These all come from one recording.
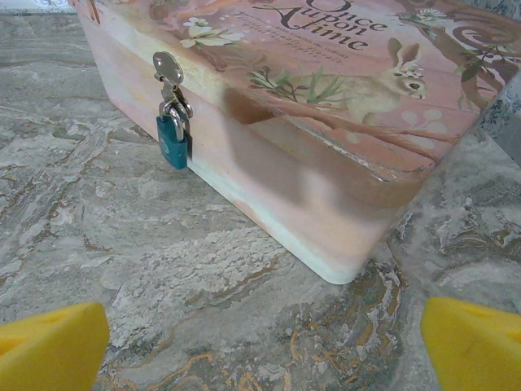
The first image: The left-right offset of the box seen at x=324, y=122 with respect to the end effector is 22 mm to the right.
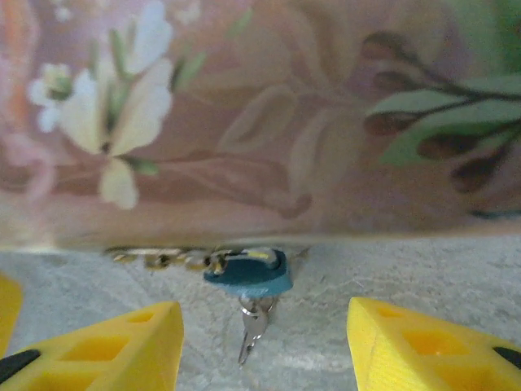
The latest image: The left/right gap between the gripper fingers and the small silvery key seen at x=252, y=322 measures 5 mm to the left.
